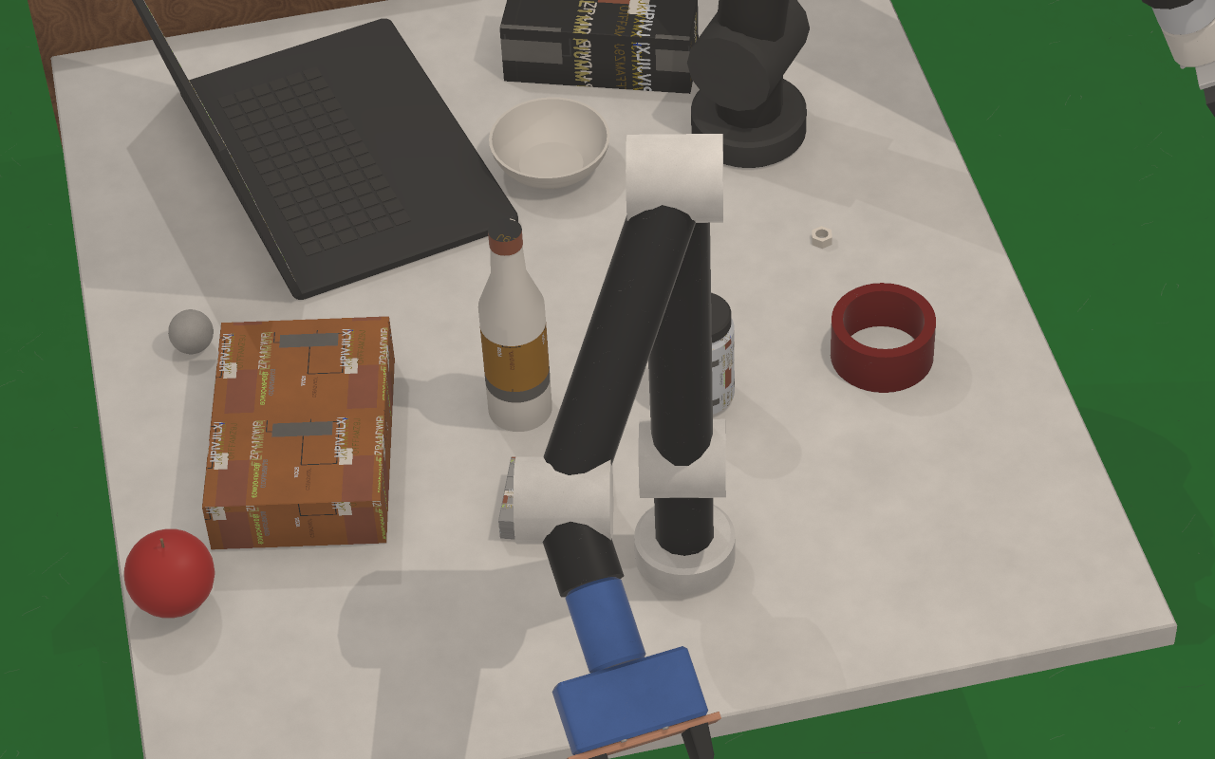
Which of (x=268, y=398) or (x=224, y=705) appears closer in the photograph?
(x=224, y=705)

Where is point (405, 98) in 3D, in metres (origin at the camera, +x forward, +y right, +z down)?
(2.956, -0.209, -0.292)

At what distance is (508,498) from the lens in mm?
2556

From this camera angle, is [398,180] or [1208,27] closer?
[1208,27]

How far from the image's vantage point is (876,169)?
287.4cm

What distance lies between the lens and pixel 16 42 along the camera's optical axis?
4.289 metres

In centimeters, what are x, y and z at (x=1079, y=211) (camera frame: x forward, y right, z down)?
(395.5, 65.6, -23.4)

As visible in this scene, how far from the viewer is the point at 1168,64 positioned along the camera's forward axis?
415.9 centimetres

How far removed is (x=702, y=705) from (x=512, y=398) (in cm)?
53.4

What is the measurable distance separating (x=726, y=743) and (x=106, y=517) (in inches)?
34.05

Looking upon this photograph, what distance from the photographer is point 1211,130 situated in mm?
4058

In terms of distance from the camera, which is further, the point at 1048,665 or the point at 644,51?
the point at 644,51

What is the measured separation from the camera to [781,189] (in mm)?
2859

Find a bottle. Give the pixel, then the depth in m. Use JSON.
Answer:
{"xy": [514, 335], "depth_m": 2.552}

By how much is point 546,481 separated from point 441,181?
0.761 metres

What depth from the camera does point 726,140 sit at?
9.385 ft

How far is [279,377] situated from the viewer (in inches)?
103.24

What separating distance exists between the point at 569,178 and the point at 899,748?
2.953 feet
